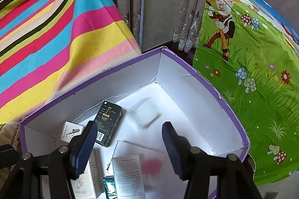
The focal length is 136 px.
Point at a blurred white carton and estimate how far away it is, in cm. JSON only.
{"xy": [145, 114], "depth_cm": 28.3}
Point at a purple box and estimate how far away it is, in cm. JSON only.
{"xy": [224, 102], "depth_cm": 17.0}
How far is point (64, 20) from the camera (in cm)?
26.7
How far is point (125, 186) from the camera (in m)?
0.154
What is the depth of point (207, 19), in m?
0.354
